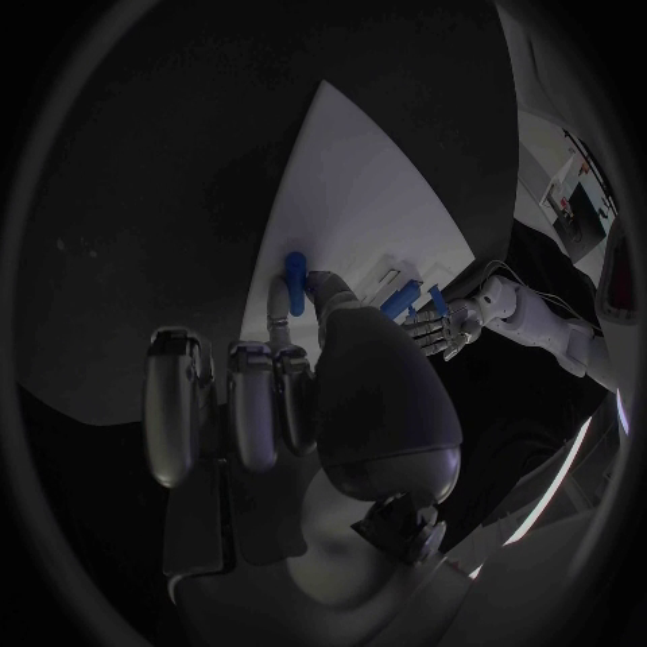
- real distance the point at (186, 303) to the board at (365, 189): 141 mm
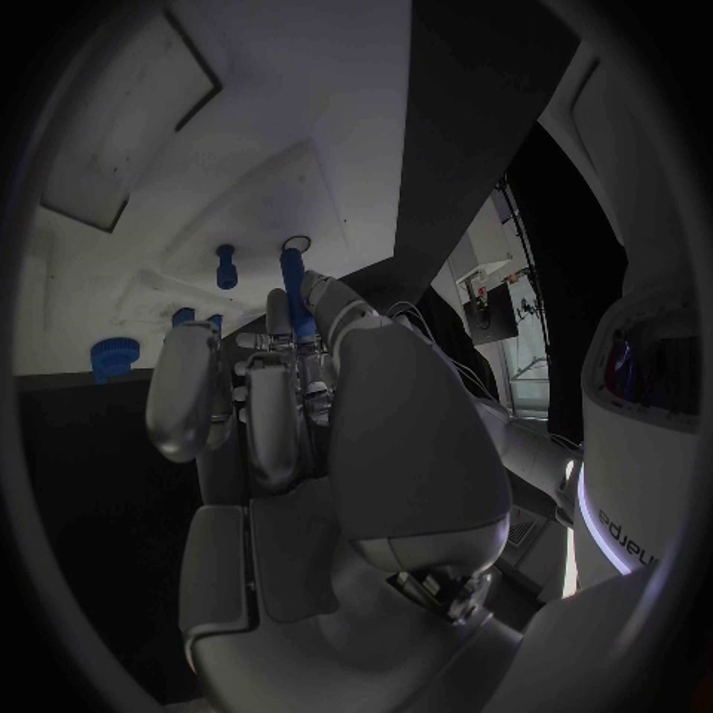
- real distance the point at (208, 210) to the point at (473, 233): 1652 mm
